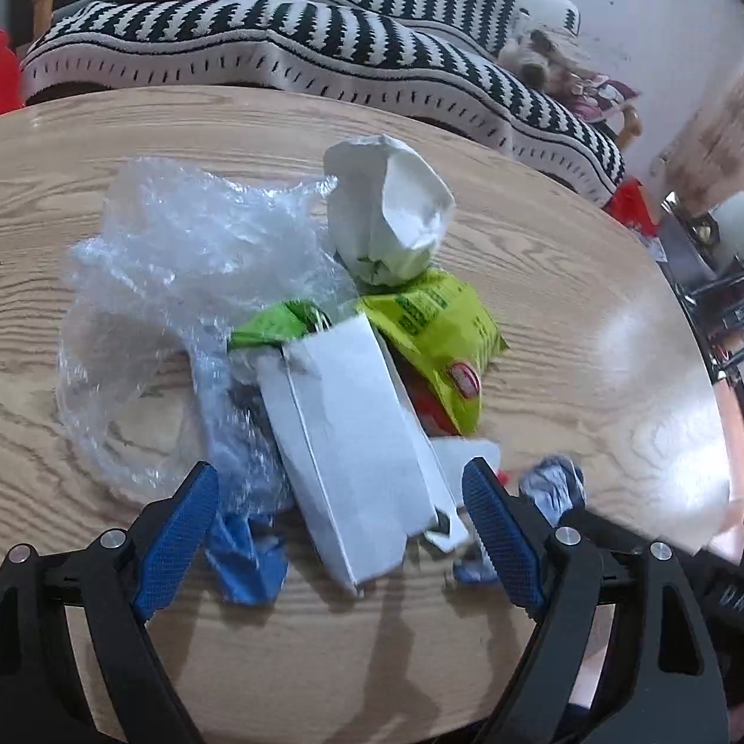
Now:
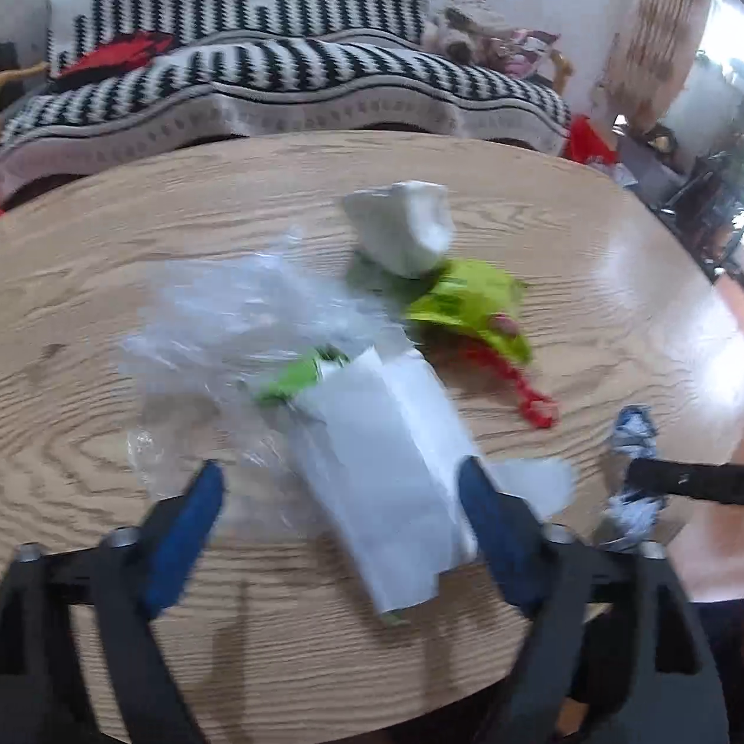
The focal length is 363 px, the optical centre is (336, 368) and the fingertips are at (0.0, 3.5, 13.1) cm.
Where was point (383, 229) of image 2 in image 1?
[356, 195]
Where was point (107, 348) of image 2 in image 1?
[34, 278]
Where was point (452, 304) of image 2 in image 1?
[416, 322]
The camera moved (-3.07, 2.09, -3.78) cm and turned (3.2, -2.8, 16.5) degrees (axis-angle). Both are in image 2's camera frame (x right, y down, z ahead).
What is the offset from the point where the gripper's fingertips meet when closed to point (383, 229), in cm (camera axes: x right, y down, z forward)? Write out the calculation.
In image 1: (356, 195)
Lens distortion: small
Corrected for the turn = (356, 195) rotated by (-3.2, 2.8, -16.5) degrees = (327, 218)
Disparity in x = 327 - 383 = -56 px
Pixels from centre = 327 - 336 = -9 px
Depth = (focal length * move right - pixels from centre * move ahead) / disparity = (363 * (-3.07) - (-9) * (-3.78)) / (-56) = (-1114.41 - 34.02) / (-56) = -1148.43 / (-56) = 20.5 cm
Right of the camera ~ 2.8 cm
Down from the camera ~ -8.3 cm
Offset = (right, down, depth) - fingertips = (2.8, -8.3, 20.5) - (0.0, 3.5, 13.1) = (2.8, -11.8, 7.4) cm
Would closing now pinch that exact spot? no
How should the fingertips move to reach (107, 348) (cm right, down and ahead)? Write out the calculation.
In image 1: (34, 278)
Lens distortion: too large to triangulate
Depth ~ 20.6 cm
Right of the camera ~ -15.2 cm
Down from the camera ~ -1.3 cm
Offset = (right, down, depth) - fingertips = (-15.2, -1.3, 20.6) - (0.0, 3.5, 13.1) = (-15.2, -4.8, 7.5) cm
Would closing now pinch that exact spot? no
